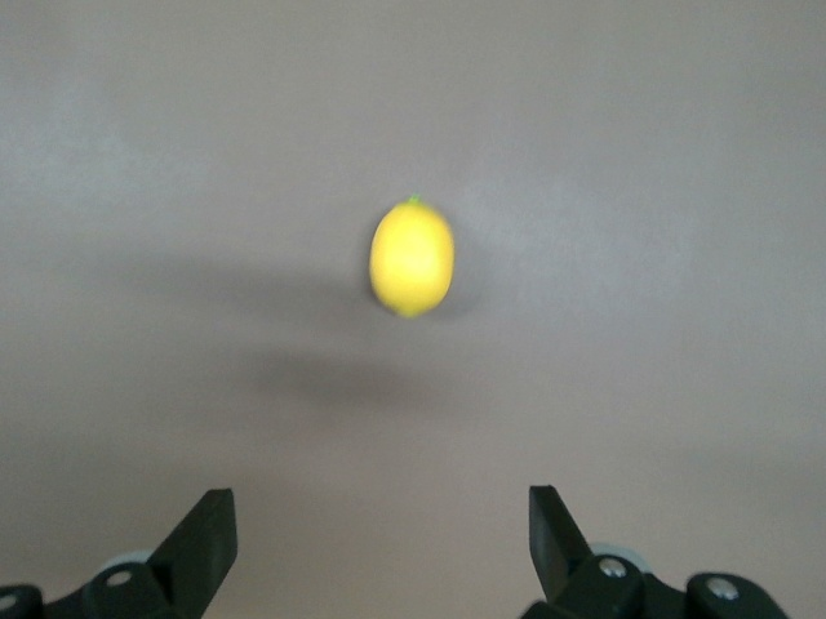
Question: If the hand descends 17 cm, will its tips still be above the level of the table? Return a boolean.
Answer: true

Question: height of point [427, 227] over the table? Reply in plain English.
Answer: Relative to the table, the height of point [427, 227] is 4.6 cm.

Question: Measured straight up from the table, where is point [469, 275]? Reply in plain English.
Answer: Relative to the table, the height of point [469, 275] is 0.0 cm.

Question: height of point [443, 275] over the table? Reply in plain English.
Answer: Point [443, 275] is 4.3 cm above the table.

